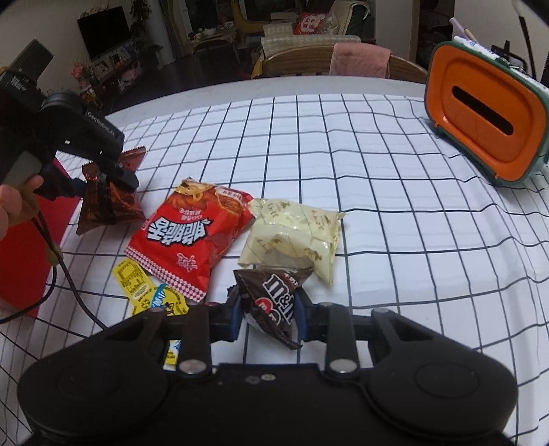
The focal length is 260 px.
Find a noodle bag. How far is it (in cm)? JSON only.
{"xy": [192, 237], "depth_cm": 19.8}
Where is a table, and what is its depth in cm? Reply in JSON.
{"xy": [395, 144], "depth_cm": 28.3}
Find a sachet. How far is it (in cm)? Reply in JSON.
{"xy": [137, 285], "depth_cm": 20.0}
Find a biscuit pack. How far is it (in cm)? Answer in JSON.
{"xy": [295, 240], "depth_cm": 17.4}
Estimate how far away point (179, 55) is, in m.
3.48
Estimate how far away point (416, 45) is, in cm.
129.3
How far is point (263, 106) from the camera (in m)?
0.38
